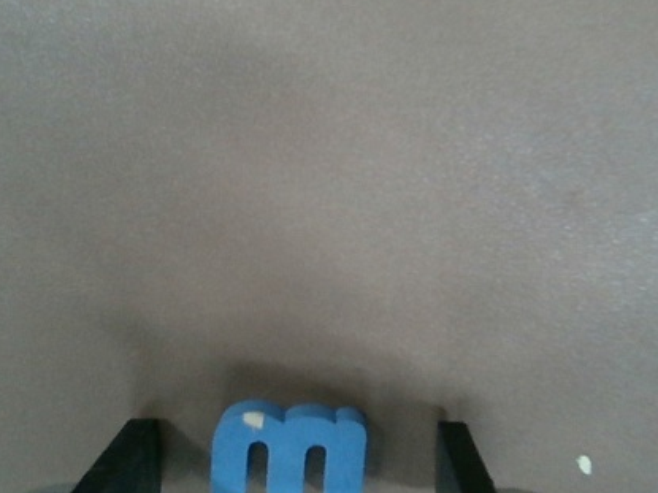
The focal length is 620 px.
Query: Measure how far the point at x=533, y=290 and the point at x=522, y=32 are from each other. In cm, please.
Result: ~6.0 cm
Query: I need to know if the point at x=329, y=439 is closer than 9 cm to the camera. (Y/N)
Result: N
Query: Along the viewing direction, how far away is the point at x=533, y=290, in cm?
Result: ~14.6 cm
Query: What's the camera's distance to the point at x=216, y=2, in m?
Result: ~0.135 m
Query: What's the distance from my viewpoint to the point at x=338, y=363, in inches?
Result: ~5.9 in
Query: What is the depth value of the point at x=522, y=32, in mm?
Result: ~137 mm
